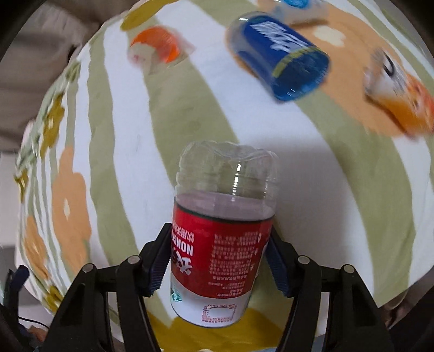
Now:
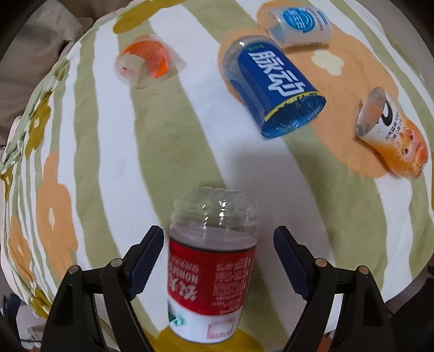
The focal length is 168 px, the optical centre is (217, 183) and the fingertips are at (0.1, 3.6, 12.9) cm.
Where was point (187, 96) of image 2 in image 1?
[199, 71]
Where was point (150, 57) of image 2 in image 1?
[161, 45]
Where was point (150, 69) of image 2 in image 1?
[161, 56]
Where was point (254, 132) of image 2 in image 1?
[267, 98]
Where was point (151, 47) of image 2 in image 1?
[161, 36]
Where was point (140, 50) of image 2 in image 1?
[150, 39]
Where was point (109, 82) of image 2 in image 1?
[121, 74]
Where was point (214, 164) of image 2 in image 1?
[229, 130]
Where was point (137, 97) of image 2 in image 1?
[150, 82]
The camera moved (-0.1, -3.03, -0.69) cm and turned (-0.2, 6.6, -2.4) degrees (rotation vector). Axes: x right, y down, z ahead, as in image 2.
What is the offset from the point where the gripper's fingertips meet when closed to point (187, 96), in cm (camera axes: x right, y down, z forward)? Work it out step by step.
Same point in image 1: (199, 71)
Lens distortion: too large to triangulate
Depth ≈ 15.5 cm
Right of the camera ≈ -3.1 cm
Down from the camera ≈ -9.1 cm
From the fingertips = (right, down, depth) - fingertips = (-3.1, -9.1, 15.5) - (0.1, 3.6, 12.9) = (-3.2, -12.7, 2.6) cm
If I closed now, would that point be between the fingertips? no
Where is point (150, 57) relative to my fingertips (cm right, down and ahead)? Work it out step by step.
Same point in image 1: (161, 45)
Lens distortion: too large to triangulate
Depth ≈ 14.9 cm
Right of the camera ≈ -8.2 cm
Down from the camera ≈ -15.6 cm
From the fingertips = (right, down, depth) - fingertips = (-8.2, -15.6, 14.9) - (0.1, 3.6, 12.9) = (-8.3, -19.2, 2.0) cm
If I closed now, would that point be between the fingertips? no
